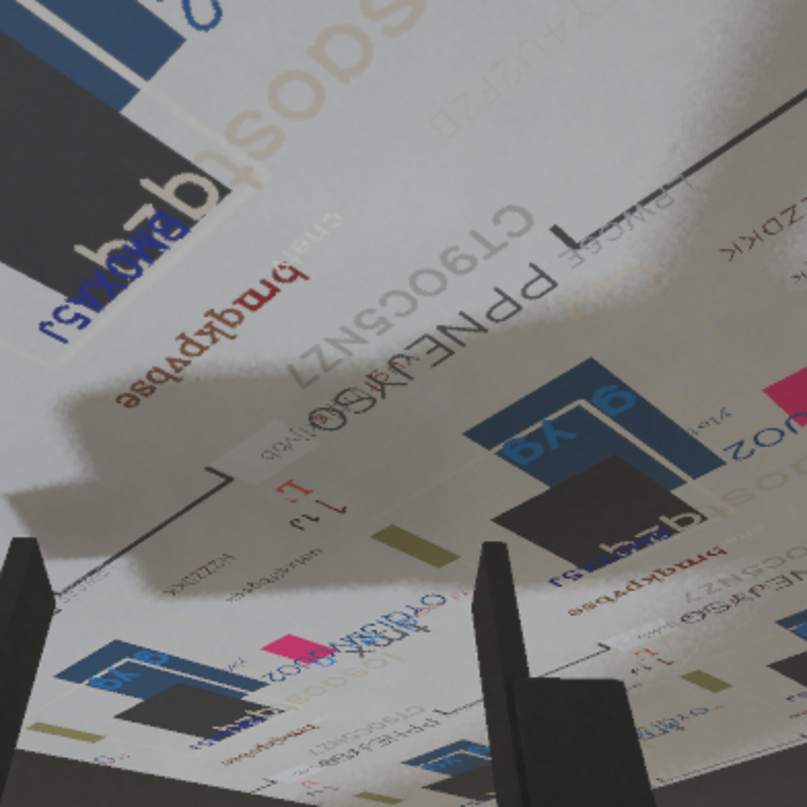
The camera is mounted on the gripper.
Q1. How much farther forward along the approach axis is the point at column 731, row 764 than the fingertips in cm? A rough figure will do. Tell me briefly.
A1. 5 cm ahead.

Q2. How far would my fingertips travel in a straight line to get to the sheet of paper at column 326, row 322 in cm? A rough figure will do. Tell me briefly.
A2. 5 cm from the fingertips.

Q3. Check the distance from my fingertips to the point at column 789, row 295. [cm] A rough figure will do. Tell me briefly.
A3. Distance is 8 cm.

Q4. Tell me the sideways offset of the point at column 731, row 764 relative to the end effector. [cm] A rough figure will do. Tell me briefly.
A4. Just about 13 cm to the right.

